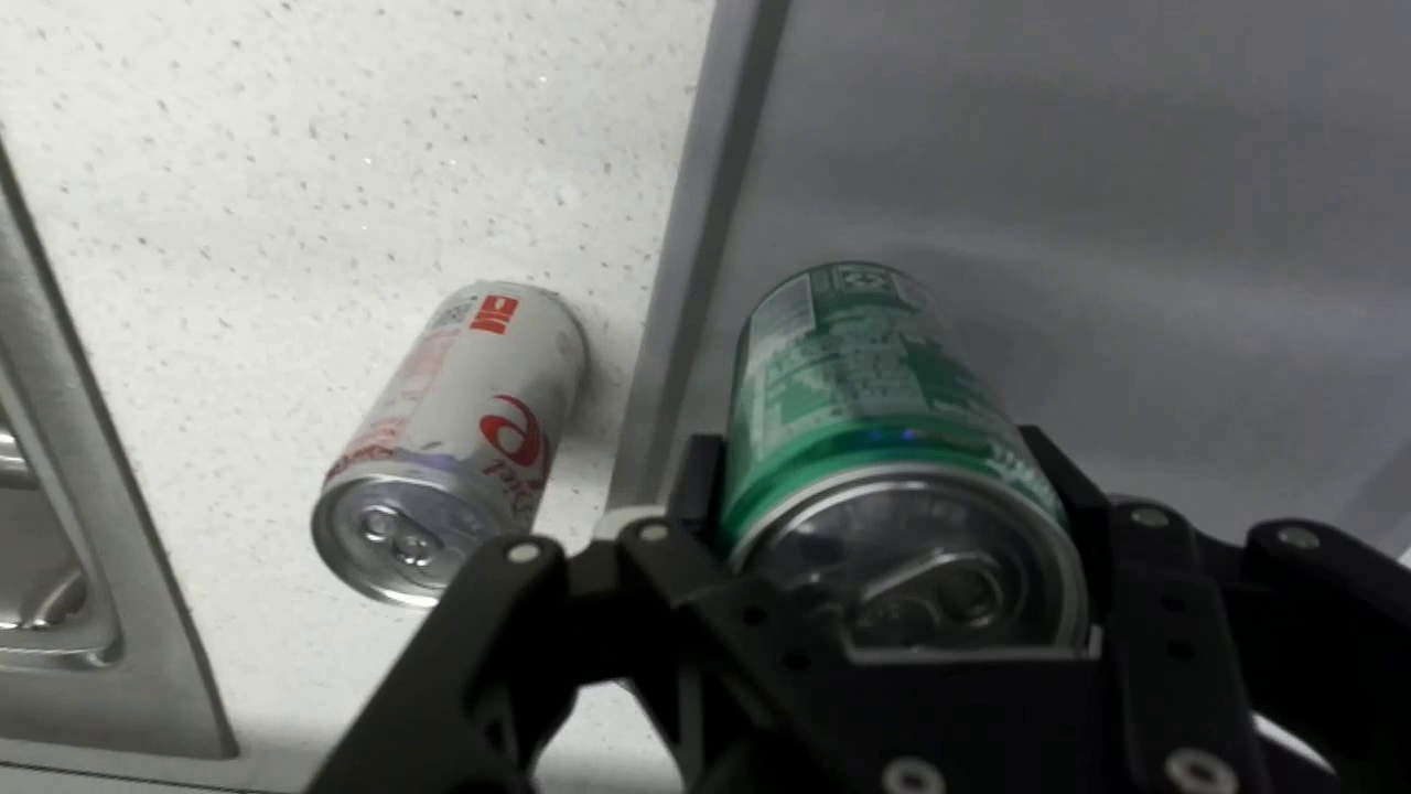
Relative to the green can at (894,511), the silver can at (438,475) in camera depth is farther.
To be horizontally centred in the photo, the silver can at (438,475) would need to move right.
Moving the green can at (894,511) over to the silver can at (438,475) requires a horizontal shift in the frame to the left.
